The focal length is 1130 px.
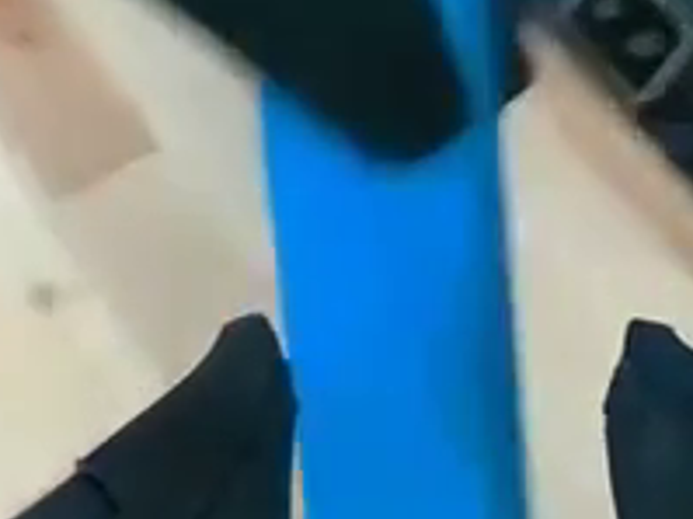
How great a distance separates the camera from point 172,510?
0.070 metres

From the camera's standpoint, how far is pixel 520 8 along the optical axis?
0.402m

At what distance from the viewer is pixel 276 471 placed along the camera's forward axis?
8.9cm

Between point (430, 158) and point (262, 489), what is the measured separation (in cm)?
4.5

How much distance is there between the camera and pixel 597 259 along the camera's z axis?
36.1cm

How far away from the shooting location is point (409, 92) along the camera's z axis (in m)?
0.113

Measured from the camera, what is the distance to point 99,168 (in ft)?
1.128

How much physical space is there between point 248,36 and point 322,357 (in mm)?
38

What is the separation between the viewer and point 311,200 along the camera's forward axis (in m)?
0.124

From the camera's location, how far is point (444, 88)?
0.112 metres

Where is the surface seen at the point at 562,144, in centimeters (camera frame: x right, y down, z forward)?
(7.3, -3.9, 38.0)

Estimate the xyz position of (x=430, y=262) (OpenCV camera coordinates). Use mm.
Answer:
(9, 0, 121)

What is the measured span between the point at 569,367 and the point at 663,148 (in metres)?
0.092

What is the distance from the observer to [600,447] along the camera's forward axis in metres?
0.331

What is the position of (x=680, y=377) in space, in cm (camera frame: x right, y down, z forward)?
(2.7, 1.0, 9.3)
